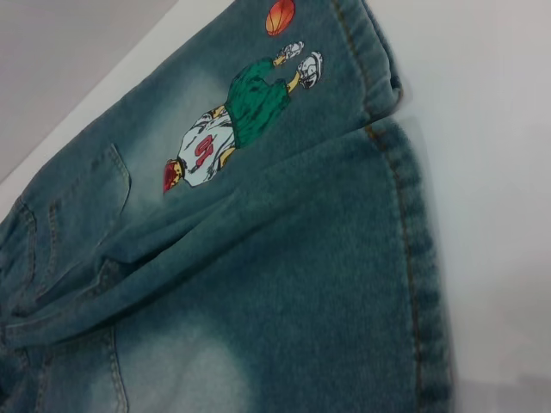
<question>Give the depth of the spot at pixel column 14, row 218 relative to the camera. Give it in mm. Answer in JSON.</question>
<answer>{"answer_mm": 571}</answer>
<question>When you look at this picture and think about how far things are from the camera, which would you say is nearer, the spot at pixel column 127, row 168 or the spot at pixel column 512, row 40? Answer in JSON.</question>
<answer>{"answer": "spot at pixel column 512, row 40"}</answer>
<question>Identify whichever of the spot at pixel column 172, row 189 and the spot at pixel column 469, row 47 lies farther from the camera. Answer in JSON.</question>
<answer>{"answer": "spot at pixel column 172, row 189"}</answer>
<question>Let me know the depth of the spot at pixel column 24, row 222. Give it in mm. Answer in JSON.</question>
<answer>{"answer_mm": 563}</answer>
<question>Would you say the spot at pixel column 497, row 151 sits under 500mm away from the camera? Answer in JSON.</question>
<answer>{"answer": true}</answer>
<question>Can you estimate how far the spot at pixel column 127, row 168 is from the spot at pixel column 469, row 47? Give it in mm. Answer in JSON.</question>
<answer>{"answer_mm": 306}</answer>
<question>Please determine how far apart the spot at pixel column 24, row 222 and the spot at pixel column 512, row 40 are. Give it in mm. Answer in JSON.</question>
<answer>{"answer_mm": 506}</answer>
